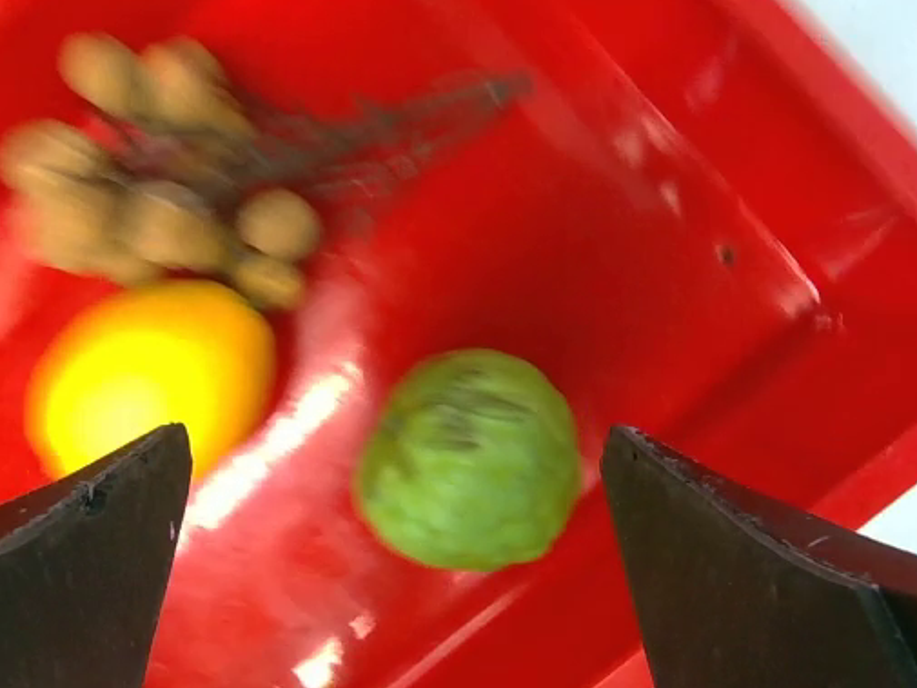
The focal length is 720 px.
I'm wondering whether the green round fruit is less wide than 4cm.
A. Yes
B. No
B
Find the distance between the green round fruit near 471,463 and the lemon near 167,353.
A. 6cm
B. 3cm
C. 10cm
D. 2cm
C
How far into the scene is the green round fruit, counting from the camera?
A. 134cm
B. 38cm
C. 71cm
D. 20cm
D
